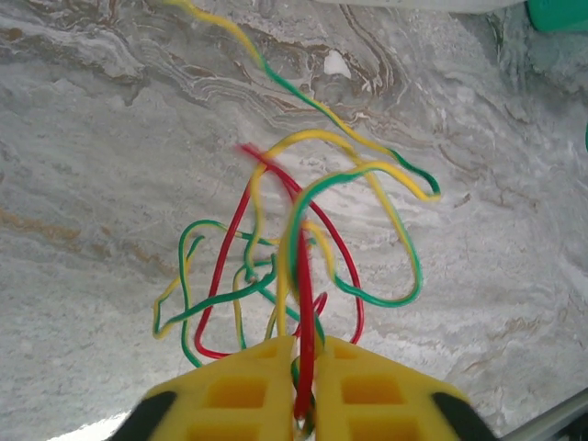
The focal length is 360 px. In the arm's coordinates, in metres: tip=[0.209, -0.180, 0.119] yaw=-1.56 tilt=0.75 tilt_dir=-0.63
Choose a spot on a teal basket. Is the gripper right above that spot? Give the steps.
Teal basket: pixel (544, 20)
Spot straight below the gripper: (201, 312)
Error right in the image: about 0.322 m
Error up in the image: about 0.267 m
Image right, in the arm's axes = (cos(yaw), sin(yaw)) = (cos(-1.56), sin(-1.56)) = (0.011, -1.000)
Image up, in the arm's axes = (-sin(yaw), cos(yaw)) = (1.000, 0.011)
Move = error right * image right + error up * image up = 0.322 * (0.011, -1.000) + 0.267 * (1.000, 0.011) = (0.271, -0.319) m
New position = tip + move = (0.209, -0.180) + (0.271, -0.319) = (0.480, -0.499) m
Length of the move = sqrt(0.271^2 + (-0.319)^2) = 0.419 m
Lined up (within 0.02 m)? 0.419 >= 0.02, so no
